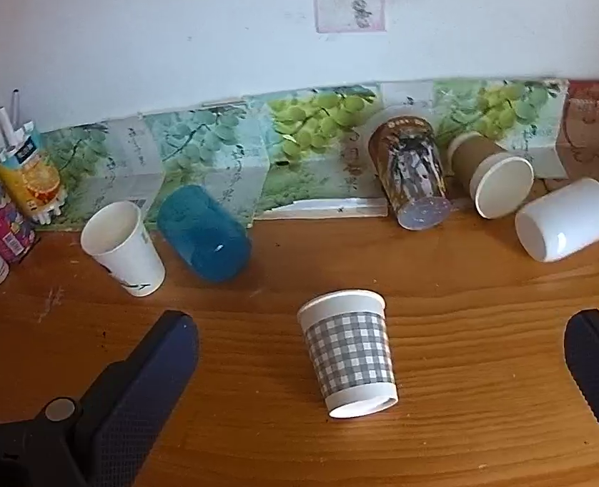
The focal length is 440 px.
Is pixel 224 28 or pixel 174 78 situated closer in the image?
pixel 224 28

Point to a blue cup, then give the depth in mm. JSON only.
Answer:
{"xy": [204, 231], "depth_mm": 440}

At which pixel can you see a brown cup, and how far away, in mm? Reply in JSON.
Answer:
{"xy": [489, 173], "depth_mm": 399}

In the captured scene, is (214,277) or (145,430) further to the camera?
(214,277)

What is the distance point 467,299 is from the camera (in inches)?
15.22

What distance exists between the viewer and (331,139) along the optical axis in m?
0.533

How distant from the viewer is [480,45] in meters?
0.406

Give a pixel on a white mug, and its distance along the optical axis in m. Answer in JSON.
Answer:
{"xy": [565, 219], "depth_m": 0.353}

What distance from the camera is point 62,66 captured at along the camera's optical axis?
1.634ft

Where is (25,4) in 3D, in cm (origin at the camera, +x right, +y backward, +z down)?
(-37.6, -42.9, -28.6)

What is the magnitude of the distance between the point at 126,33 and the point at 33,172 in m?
0.242

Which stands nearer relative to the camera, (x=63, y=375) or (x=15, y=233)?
(x=63, y=375)

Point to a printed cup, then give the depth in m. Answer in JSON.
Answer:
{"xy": [412, 175], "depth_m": 0.420}

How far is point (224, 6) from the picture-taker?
0.417 meters

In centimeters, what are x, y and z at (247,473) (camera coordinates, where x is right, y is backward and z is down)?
(-4.9, -32.7, 19.0)

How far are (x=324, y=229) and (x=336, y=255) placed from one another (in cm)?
4.0

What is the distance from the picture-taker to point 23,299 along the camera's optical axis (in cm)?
50.9

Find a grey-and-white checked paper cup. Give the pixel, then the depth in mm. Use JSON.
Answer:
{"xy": [349, 351], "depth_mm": 316}

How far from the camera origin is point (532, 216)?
0.366m

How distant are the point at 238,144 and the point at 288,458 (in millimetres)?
384

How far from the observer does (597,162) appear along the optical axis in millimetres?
448

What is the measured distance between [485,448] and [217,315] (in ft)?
0.912

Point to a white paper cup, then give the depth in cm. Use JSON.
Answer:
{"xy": [124, 239], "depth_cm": 44.6}
